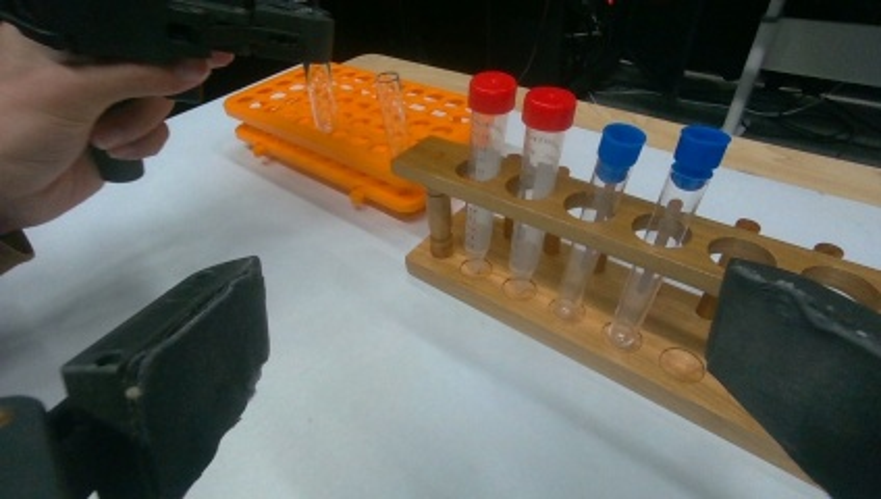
### Any idea how wide the blue screw cap seen at (622, 140) is (centimeters)? Use a full sentence.
Measured across, the blue screw cap seen at (622, 140) comes to 1.5 cm.

### I'm trying to tell which is farther from the camera, the orange rack seen at (343, 156) or the blue screw cap seen at (622, 140). Use a full sentence.
Between the orange rack seen at (343, 156) and the blue screw cap seen at (622, 140), the greater distance from the camera belongs to the orange rack.

### The blue screw cap seen at (622, 140) from the orange rack seen at (343, 156), distance (centimeters)? Use a full sentence.
The blue screw cap seen at (622, 140) and the orange rack seen at (343, 156) are 22.0 cm apart.

